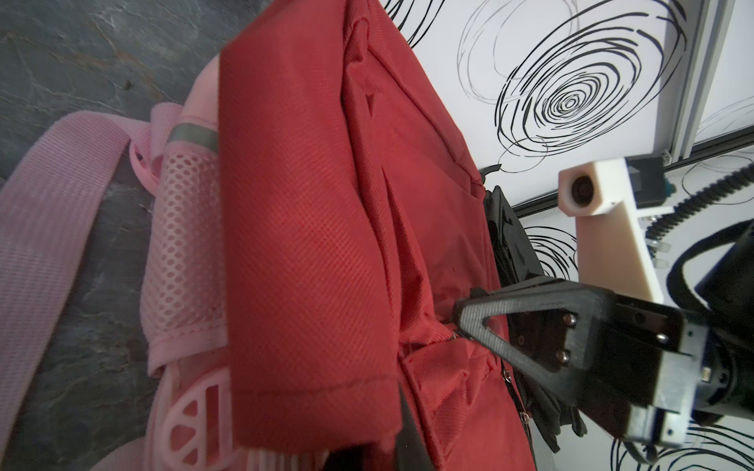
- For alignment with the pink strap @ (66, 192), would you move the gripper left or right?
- Left, I think.
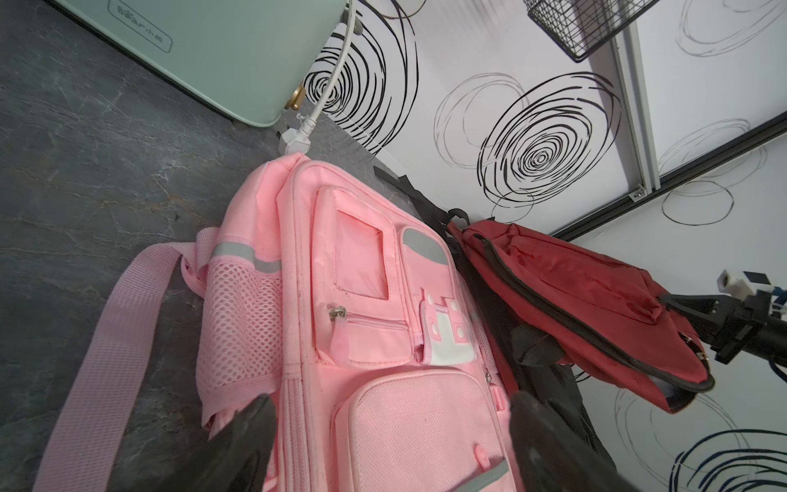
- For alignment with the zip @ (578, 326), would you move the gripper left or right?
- Right, I think.
